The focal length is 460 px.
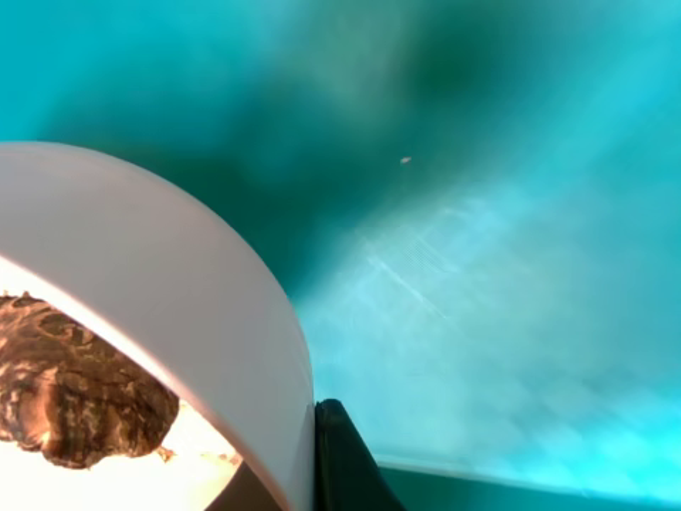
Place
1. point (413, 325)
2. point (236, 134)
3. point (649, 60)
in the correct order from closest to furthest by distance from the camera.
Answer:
point (649, 60) → point (236, 134) → point (413, 325)

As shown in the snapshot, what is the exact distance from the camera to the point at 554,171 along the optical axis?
113mm

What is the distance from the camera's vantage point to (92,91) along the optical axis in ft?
0.405

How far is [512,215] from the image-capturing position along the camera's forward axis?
0.120 m

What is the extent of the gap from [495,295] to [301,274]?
56 millimetres

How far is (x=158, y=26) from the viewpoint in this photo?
11.2 centimetres

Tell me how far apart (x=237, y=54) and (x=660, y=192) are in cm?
10.6

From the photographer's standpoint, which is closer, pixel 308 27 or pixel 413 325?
pixel 308 27

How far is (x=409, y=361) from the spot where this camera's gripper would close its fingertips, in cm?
6.2

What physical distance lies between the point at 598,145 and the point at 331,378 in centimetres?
10.5

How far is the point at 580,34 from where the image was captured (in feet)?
0.324

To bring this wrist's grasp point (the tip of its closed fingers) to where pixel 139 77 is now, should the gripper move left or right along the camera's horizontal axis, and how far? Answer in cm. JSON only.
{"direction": "left", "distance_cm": 4.6}

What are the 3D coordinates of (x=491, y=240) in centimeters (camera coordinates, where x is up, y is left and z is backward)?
(0.4, -4.0, -12.5)

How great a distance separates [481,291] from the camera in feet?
0.435

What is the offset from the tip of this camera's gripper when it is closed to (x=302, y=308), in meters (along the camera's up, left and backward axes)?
(0.017, 0.005, -0.052)

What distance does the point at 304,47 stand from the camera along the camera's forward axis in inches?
4.29

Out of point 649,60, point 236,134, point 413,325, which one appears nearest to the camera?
point 649,60

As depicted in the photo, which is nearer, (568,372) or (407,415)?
(568,372)

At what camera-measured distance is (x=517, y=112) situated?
10.8 cm

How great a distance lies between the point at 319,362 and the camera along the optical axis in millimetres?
158

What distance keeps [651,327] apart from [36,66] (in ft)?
0.603

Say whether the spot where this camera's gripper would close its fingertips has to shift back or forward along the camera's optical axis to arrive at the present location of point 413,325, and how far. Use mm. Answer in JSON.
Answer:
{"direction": "forward", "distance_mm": 48}

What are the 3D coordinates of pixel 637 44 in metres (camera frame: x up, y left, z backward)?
(0.043, -0.061, -0.098)

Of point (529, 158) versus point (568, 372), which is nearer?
point (529, 158)

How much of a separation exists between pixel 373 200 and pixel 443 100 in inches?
1.21

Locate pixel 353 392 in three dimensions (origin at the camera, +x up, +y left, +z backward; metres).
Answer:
(-0.048, -0.004, -0.161)

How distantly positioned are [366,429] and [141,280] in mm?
130
